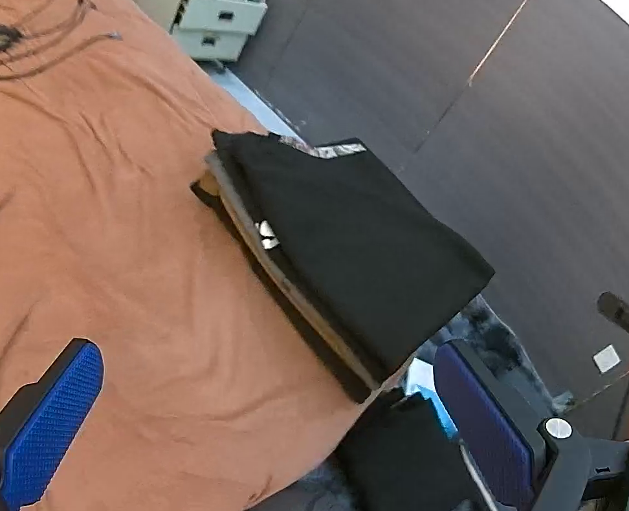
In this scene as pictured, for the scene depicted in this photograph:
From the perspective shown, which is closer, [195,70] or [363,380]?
[363,380]

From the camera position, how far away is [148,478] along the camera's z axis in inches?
10.69

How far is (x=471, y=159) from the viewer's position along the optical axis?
123.9 cm

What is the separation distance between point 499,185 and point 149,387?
121.9 cm

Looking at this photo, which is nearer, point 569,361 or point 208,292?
point 208,292

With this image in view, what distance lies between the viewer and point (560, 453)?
64 millimetres

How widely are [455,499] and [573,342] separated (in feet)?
2.528

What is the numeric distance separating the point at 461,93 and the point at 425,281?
0.971 metres

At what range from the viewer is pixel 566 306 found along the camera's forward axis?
1178 mm

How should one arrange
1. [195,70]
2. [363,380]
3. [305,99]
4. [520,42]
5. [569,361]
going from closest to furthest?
[363,380], [195,70], [520,42], [569,361], [305,99]

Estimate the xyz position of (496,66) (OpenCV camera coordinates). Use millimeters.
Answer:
(600, -581, 1074)

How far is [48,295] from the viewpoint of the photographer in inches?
12.38

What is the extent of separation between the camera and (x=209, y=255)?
45.2cm

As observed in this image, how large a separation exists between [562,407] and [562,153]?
2.977 ft

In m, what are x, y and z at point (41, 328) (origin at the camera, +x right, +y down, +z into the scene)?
(-0.241, 0.071, 0.292)

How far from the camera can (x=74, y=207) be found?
389 millimetres

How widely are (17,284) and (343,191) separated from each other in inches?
15.78

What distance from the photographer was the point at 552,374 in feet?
4.145

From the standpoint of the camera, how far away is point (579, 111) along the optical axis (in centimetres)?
96.7

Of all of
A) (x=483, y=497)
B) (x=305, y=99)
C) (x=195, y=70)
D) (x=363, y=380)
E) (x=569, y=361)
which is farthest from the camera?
(x=305, y=99)

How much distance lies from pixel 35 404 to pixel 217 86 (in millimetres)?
721

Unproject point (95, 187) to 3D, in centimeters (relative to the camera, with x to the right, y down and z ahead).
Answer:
(-26.0, -7.9, 42.0)

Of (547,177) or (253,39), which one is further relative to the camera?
(253,39)
